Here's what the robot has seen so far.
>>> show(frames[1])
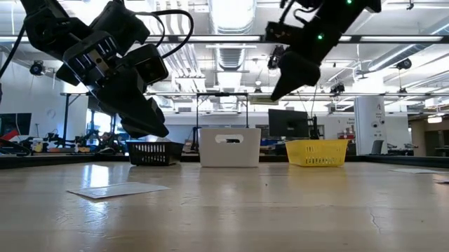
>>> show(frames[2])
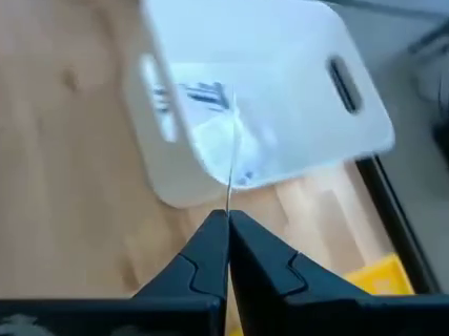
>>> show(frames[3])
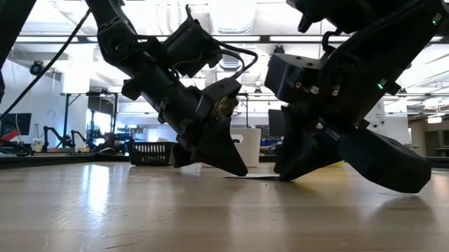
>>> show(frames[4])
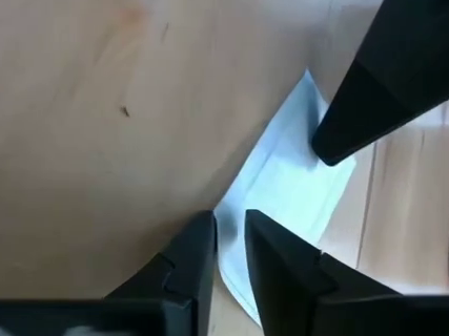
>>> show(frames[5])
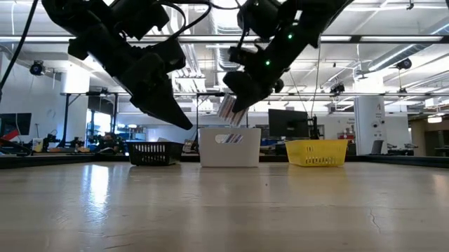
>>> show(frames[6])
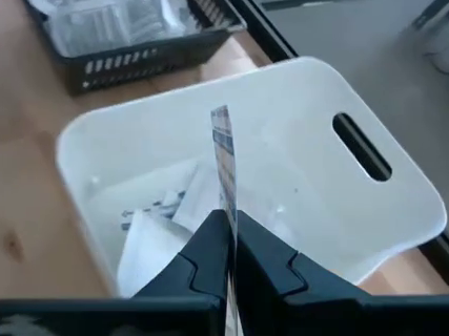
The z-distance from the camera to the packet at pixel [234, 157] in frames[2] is 27.9 cm.
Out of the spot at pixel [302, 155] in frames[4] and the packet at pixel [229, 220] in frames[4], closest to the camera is the packet at pixel [229, 220] in frames[4].
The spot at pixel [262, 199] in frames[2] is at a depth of 30.0 cm.
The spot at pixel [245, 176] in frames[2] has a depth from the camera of 28.6 cm.
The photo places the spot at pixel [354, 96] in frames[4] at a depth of 13.5 cm.
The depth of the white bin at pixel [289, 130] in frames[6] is 28.2 cm.
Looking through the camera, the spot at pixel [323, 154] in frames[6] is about 26.6 cm away.
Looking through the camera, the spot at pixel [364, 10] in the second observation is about 256.6 cm away.
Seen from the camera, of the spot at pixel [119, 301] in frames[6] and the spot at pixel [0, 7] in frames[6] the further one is the spot at pixel [0, 7] in frames[6].
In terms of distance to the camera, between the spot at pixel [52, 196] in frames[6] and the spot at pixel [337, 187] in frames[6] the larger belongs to the spot at pixel [337, 187] in frames[6].
